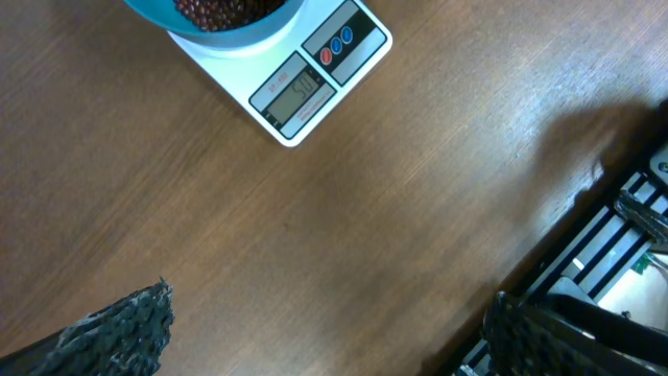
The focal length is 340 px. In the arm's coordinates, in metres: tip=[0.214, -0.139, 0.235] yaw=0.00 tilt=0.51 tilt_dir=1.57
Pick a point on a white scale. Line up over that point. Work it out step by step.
White scale: at (288, 83)
Going straight down, the gripper lands at: (333, 235)
Offset right in the picture ≈ -0.045 m
Offset up in the picture ≈ 0.146 m
Picture right, in the arm's axes = (cos(yaw), sin(yaw)) = (cos(0.00), sin(0.00)) = (1.000, 0.000)
Picture up, in the arm's axes = (-sin(yaw), cos(yaw)) = (0.000, 1.000)
Move = offset right · picture right + offset up · picture up = -0.045 · (1.000, 0.000) + 0.146 · (0.000, 1.000) = (-0.045, 0.146) m
Goal = tip + move = (0.214, -0.139) + (-0.045, 0.146) = (0.169, 0.007) m
Distance to move = √((-0.045)² + 0.146²) = 0.153 m
Lined up to begin with (within 0.02 m)? 0.153 ≥ 0.02, so no
